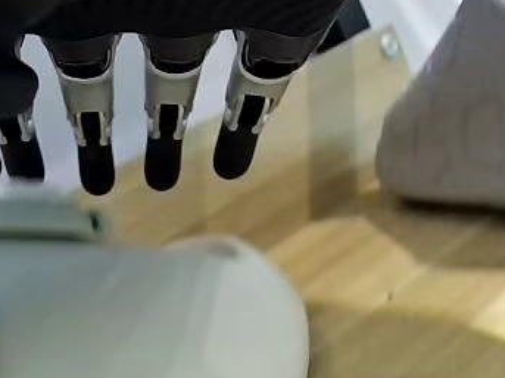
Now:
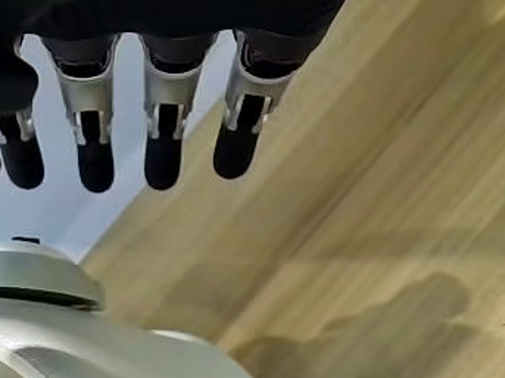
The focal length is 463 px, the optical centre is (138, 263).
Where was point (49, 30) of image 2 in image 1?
on the gripper
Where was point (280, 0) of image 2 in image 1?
on the gripper
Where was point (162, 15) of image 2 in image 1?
on the gripper
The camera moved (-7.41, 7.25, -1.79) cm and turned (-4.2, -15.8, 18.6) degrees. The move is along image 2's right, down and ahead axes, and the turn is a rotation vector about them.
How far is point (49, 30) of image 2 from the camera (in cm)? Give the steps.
Match in image 1: it moves with the camera, so can't triangulate
Depth: about 7.9 cm
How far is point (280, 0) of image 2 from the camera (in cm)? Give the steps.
Match in image 1: it moves with the camera, so can't triangulate
Depth: about 7.7 cm
